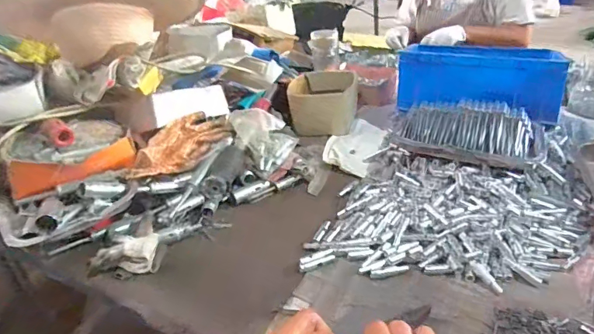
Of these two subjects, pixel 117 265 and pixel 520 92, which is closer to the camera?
pixel 117 265

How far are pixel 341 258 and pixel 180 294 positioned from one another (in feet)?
0.721

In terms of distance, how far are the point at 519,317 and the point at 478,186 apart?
0.210m

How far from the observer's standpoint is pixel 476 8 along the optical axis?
1.445 meters

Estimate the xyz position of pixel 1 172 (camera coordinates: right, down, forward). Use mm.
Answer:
(-452, 6, 721)

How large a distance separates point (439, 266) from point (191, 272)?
344mm

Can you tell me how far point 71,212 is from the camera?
0.684 m

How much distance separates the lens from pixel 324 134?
3.198ft

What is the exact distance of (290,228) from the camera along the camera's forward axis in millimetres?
719

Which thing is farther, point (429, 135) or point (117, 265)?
point (429, 135)

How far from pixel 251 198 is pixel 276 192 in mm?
47

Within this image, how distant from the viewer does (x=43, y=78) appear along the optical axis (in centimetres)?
78.5

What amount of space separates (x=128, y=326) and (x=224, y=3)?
1453 mm

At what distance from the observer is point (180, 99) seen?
82.5cm

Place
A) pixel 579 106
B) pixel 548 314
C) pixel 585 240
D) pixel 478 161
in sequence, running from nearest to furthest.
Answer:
1. pixel 548 314
2. pixel 585 240
3. pixel 478 161
4. pixel 579 106

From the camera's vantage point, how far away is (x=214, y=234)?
0.706 m

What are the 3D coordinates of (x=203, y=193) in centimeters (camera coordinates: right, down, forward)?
(-14.9, 4.0, 73.5)

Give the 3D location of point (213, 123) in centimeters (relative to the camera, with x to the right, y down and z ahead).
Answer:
(-15.8, -8.5, 86.4)

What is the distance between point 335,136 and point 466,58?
1.014 ft

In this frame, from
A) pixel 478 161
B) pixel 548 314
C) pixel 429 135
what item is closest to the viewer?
pixel 548 314

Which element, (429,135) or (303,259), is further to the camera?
(429,135)

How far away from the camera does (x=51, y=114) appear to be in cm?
77.2

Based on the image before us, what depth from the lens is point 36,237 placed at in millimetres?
637
